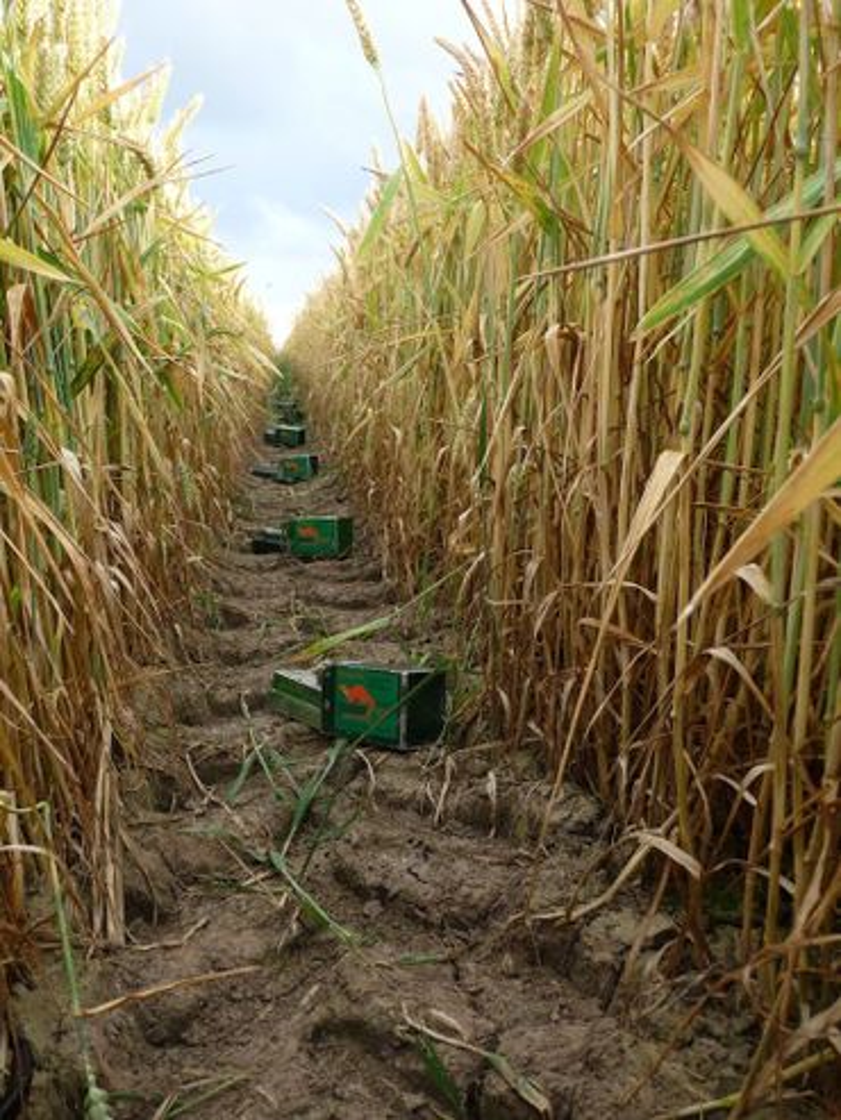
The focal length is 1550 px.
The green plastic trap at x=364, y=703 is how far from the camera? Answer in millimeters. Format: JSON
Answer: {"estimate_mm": 1697}
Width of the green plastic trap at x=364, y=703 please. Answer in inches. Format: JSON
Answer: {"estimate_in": 3.2}
